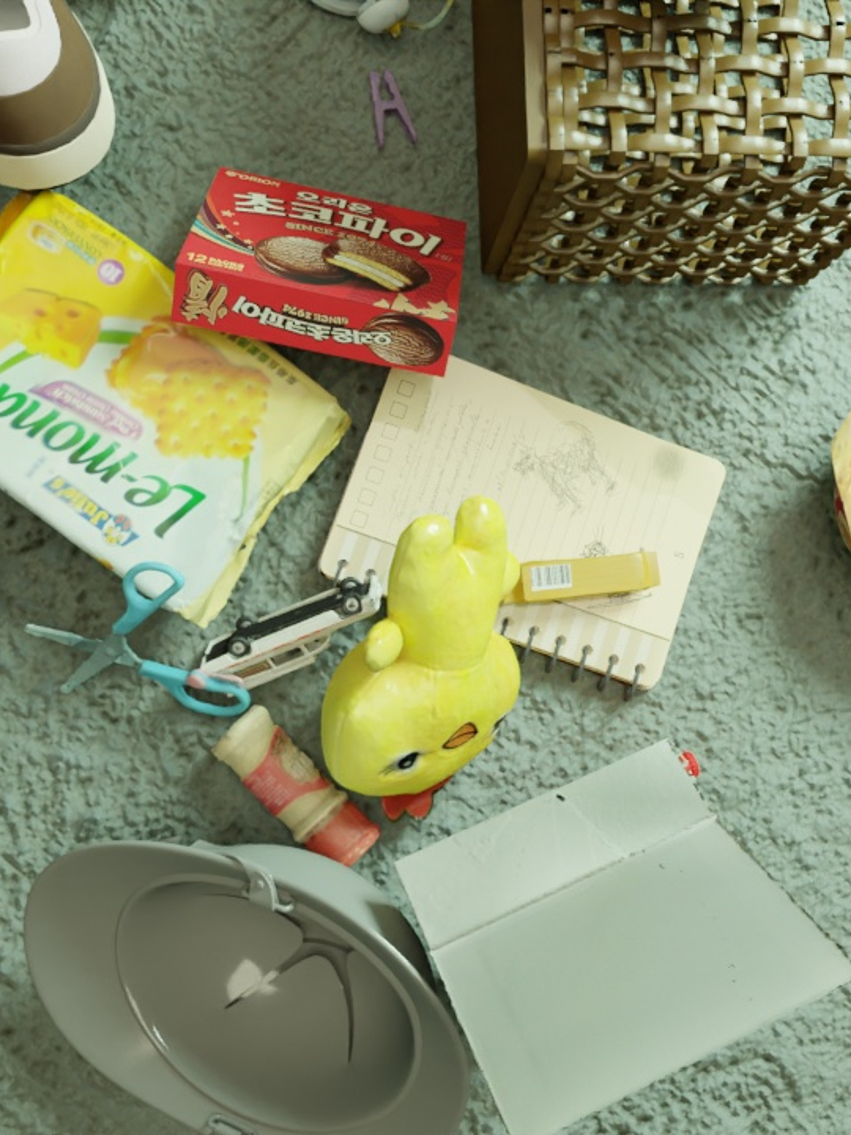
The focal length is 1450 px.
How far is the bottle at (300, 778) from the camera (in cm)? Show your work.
Edge pixels: (232, 724), (361, 858)
Real size: about 11.0 cm
Apparent size = sqrt((361 - 232)^2 + (858 - 724)^2) = 186 px
Depth = focal length * real size / apparent size = 1450 * 11.0 / 186 = 85.8 cm
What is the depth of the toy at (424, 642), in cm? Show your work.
Edge pixels: (498, 504), (356, 794)
Real size: about 18.4 cm
Apparent size = sqrt((498 - 356)^2 + (794 - 504)^2) = 323 px
Depth = focal length * real size / apparent size = 1450 * 18.4 / 323 = 82.6 cm
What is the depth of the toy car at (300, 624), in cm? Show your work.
Edge pixels: (196, 671), (383, 587)
Real size: about 12.2 cm
Apparent size = sqrt((383 - 196)^2 + (671 - 587)^2) = 205 px
Depth = focal length * real size / apparent size = 1450 * 12.2 / 205 = 86.3 cm
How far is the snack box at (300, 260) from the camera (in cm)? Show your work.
Edge pixels: (177, 254), (458, 318)
Real size: about 16.9 cm
Apparent size = sqrt((458 - 177)^2 + (318 - 254)^2) = 288 px
Depth = focal length * real size / apparent size = 1450 * 16.9 / 288 = 85.1 cm
